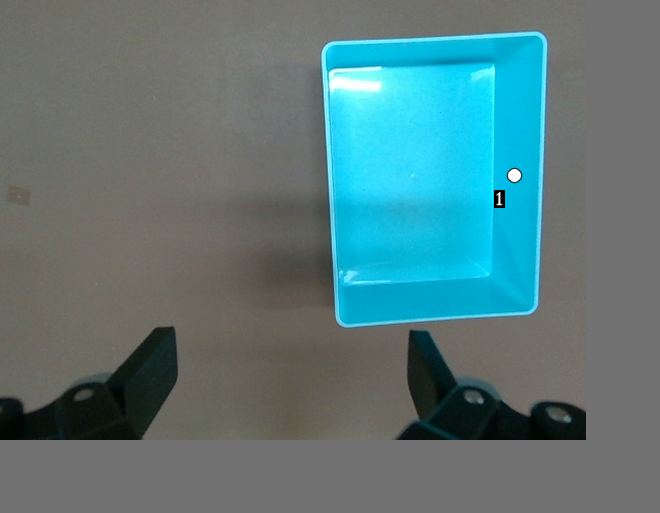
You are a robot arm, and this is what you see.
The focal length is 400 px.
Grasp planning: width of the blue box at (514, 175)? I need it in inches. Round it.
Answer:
10
